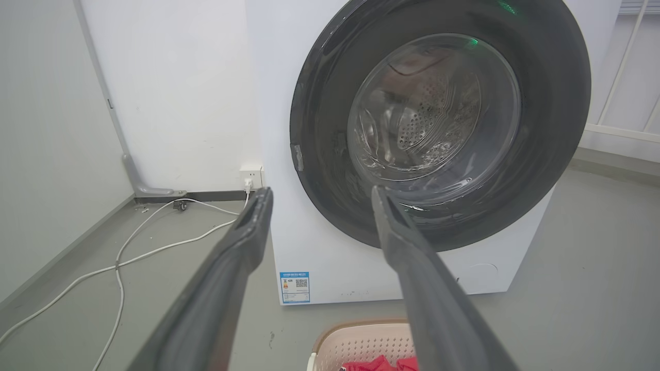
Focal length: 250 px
1. between the point at 574,179 and the point at 461,278 which is further from camera
the point at 574,179
2. Now determine: the point at 315,141 or the point at 585,221, which is farther from the camera?
the point at 585,221
3. So how far is the point at 111,23 from the point at 315,141 (millimetres)? No need to be exact. Write numbers in words.
nine hundred eighty-one millimetres
